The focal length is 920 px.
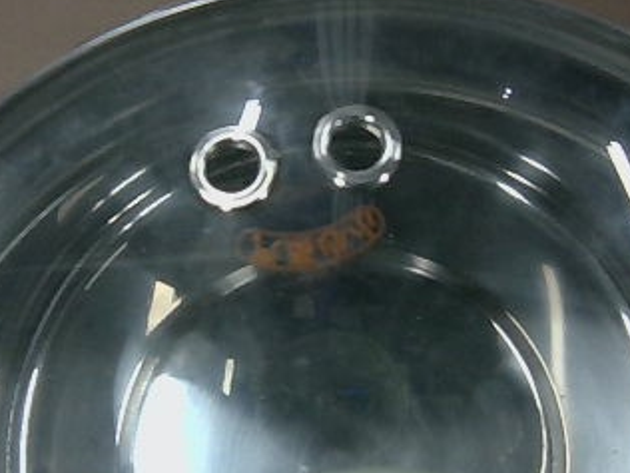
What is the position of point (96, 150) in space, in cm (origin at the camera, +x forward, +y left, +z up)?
(19.6, 4.6, 1.8)

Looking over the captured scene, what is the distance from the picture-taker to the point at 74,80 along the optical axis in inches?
7.20

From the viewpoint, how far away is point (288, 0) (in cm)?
18.5

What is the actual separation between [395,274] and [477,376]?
0.131ft

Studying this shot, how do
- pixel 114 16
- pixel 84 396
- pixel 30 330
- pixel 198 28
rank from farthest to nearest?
pixel 114 16 > pixel 84 396 > pixel 30 330 > pixel 198 28

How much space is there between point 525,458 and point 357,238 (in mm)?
84

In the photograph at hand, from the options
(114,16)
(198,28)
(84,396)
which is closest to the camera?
(198,28)

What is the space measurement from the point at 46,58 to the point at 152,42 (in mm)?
139

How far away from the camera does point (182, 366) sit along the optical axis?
26.7 centimetres

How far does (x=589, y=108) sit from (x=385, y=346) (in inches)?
4.10

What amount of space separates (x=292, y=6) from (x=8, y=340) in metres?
0.102

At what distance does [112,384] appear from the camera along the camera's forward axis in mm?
260

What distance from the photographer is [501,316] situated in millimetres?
265

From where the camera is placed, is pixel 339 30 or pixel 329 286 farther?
pixel 329 286

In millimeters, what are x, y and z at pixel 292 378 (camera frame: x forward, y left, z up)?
(271, 7, -42)

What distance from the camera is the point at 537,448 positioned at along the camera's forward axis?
0.888 feet

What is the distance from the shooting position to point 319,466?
272 millimetres

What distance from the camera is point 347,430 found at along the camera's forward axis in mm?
273

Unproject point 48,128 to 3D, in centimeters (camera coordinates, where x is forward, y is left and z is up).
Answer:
(18.6, 5.3, 2.2)

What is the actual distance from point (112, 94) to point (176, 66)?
1.4cm

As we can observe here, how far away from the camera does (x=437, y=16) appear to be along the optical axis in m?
0.186

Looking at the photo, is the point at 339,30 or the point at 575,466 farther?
the point at 575,466
